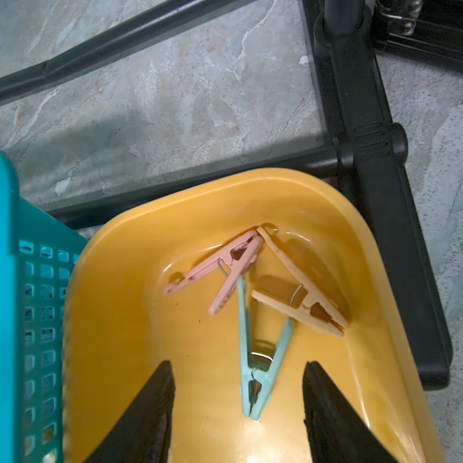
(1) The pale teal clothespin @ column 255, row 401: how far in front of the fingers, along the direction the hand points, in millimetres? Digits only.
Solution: 42
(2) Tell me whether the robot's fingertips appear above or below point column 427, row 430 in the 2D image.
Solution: above
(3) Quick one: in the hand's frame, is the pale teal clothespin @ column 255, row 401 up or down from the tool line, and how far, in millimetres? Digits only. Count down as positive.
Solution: 81
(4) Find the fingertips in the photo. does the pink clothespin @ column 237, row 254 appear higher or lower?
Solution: higher
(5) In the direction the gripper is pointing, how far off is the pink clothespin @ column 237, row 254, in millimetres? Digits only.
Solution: 95
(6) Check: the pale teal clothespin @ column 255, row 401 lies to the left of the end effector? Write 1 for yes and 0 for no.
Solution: 0
